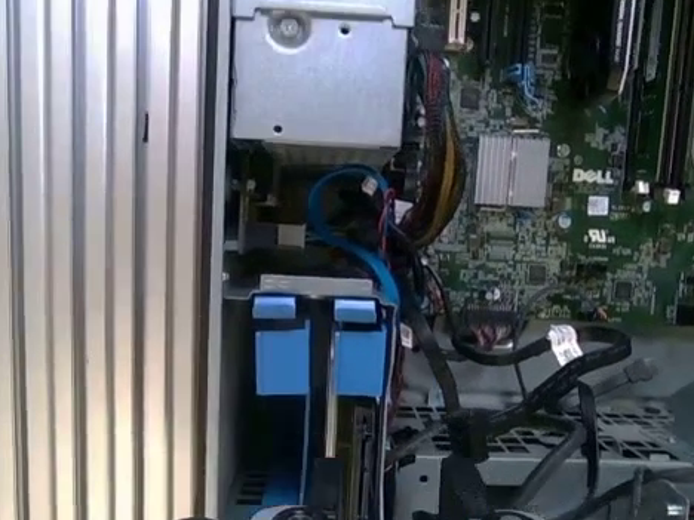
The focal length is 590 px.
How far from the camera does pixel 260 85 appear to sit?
0.216m

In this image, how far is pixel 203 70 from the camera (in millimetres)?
383

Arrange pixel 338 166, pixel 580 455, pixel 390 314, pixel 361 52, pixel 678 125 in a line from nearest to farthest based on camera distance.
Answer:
pixel 361 52 < pixel 390 314 < pixel 338 166 < pixel 580 455 < pixel 678 125

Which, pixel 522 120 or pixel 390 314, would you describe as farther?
pixel 522 120

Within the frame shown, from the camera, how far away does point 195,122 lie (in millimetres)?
382

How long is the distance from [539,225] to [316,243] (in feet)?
0.505

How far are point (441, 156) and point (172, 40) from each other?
0.203m

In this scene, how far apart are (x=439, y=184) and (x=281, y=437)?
18.3cm

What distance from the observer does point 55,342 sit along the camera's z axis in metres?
0.384

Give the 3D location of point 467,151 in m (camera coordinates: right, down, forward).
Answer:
(0.074, -0.066, 0.363)

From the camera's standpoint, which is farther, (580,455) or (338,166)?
(580,455)

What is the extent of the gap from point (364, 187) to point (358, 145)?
0.083 m

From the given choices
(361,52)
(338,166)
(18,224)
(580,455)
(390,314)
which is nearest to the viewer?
(361,52)

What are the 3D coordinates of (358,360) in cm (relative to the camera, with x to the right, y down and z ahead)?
(0.4, 4.1, 23.3)

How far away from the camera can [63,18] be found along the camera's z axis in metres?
0.374

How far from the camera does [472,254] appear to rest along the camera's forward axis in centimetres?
36.8

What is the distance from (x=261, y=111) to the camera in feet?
0.710

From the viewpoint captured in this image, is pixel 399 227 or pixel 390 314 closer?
pixel 390 314

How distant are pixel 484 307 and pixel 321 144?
193 millimetres

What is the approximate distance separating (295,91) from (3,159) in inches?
10.05

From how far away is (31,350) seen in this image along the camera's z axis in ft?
1.258

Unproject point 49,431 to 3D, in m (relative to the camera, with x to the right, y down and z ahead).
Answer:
(-0.202, 0.117, 0.388)

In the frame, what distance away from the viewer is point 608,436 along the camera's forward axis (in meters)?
0.337
